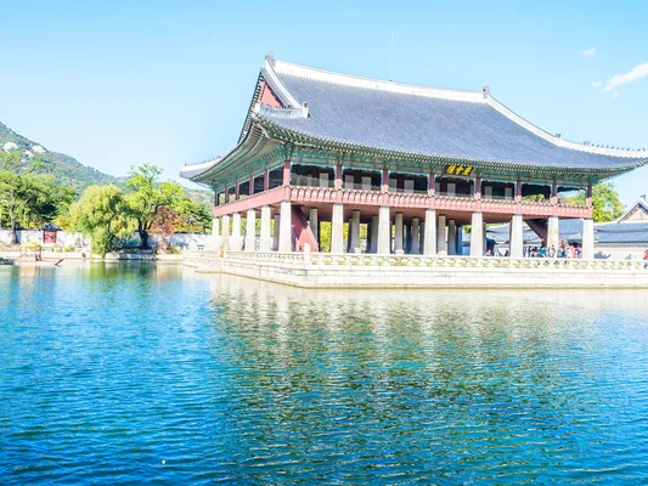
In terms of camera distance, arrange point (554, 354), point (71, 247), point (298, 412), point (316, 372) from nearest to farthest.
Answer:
1. point (298, 412)
2. point (316, 372)
3. point (554, 354)
4. point (71, 247)

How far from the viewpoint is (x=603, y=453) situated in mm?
8674

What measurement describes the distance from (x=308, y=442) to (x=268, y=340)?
25.5 ft

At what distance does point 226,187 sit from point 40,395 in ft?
158

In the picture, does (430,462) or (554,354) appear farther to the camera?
(554,354)

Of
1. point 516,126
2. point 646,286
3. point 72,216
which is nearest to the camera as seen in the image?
point 646,286

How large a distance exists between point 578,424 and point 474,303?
1773 cm

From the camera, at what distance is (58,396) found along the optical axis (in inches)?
412

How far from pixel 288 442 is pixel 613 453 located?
484 centimetres

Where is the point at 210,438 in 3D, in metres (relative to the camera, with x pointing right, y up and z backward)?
(-1.69, -2.92, -8.65)

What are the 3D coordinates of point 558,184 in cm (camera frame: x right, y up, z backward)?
(1936, 487, -4804)

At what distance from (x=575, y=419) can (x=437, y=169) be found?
1359 inches

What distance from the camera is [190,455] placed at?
8010mm

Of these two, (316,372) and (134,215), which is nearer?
(316,372)

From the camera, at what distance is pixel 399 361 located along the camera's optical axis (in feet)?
45.8

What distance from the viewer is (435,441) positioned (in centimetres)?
879

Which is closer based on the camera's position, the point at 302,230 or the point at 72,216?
the point at 302,230

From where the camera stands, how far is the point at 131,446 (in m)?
8.23

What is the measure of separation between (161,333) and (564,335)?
12.7m

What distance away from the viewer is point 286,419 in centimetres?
953

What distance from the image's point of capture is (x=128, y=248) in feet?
260

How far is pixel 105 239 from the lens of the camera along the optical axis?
66.6 metres

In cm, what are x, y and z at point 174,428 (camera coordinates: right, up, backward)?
(-233, -288, -899)
